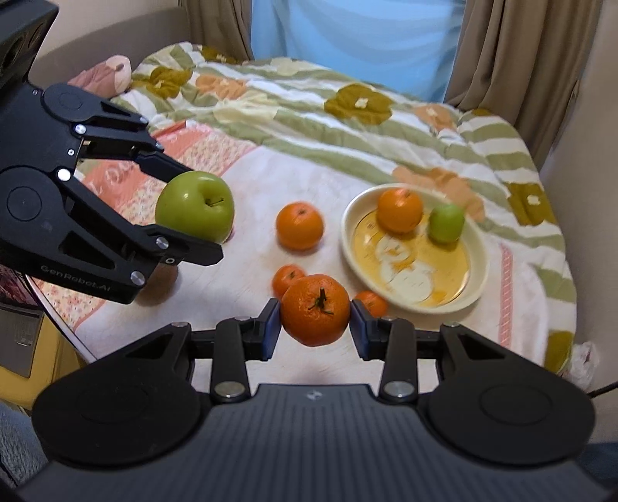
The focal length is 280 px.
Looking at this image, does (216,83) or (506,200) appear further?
(216,83)

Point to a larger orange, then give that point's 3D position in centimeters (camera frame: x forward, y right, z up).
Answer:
(299, 226), at (32.2, -1.5, 1.3)

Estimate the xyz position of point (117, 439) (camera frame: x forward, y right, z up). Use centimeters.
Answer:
(3.3, -3.6, -3.7)

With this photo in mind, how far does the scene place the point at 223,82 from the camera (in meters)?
1.018

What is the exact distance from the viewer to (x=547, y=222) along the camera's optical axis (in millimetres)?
637

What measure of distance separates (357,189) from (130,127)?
13.15 inches

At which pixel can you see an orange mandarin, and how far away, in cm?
(315,309), 12.6 cm

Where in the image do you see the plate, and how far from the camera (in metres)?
(477, 278), 0.310 metres

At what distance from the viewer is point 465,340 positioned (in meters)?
0.080

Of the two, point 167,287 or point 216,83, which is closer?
point 167,287

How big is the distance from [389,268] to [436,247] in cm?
8.1

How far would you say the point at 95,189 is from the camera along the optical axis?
0.338 meters

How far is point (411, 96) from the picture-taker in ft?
3.885

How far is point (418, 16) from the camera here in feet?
3.407

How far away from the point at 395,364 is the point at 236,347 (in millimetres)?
46

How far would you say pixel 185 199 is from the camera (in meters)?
0.153

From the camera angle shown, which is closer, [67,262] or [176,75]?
[67,262]

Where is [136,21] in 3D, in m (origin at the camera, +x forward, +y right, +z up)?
(0.902, -0.867, 1.058)

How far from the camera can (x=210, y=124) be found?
883mm

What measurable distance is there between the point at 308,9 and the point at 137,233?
1.619 metres
